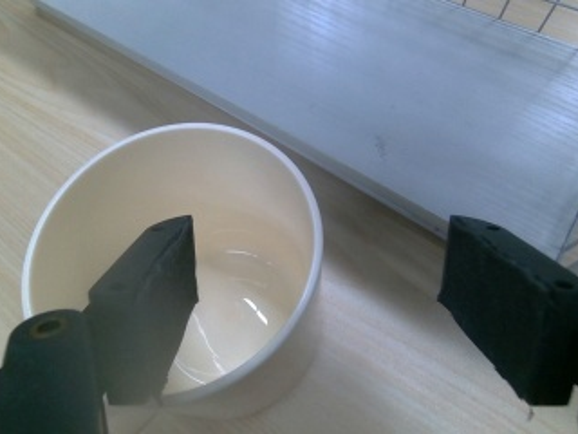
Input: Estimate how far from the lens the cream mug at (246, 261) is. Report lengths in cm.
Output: The cream mug at (246, 261) sits 19.8 cm from the camera.
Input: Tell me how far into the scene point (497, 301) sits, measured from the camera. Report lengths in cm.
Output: Point (497, 301) appears at a camera distance of 8.1 cm.
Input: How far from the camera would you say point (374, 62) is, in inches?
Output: In camera coordinates, point (374, 62) has a depth of 9.4 in.
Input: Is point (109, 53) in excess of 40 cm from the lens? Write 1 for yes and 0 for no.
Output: 0
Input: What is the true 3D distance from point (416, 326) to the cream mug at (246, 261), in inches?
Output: Measured in 3D, the distance from point (416, 326) to the cream mug at (246, 261) is 3.4 in.
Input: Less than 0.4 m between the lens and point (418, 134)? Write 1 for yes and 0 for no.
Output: 1
